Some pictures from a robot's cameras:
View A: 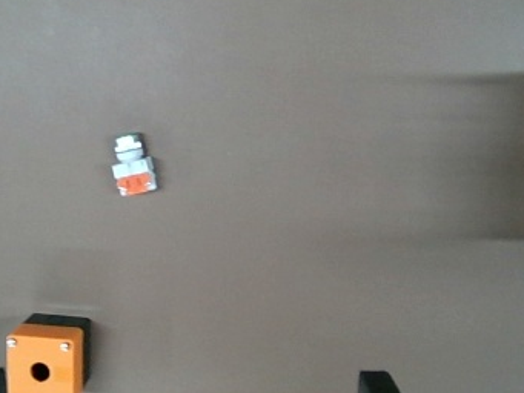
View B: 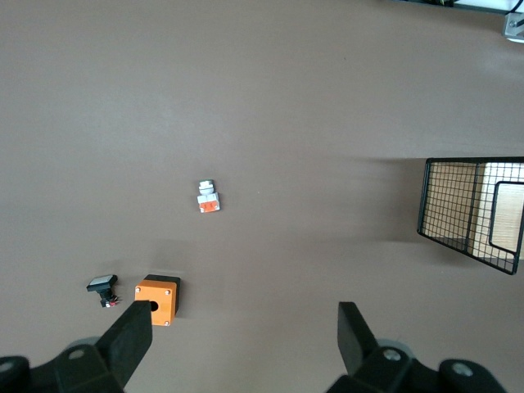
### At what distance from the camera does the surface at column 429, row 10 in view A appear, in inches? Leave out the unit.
23.8

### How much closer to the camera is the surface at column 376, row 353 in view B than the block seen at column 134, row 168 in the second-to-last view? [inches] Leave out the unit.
19.7

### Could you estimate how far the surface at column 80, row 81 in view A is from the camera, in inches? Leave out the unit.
24.4

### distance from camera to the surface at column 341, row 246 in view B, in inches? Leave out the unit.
26.2

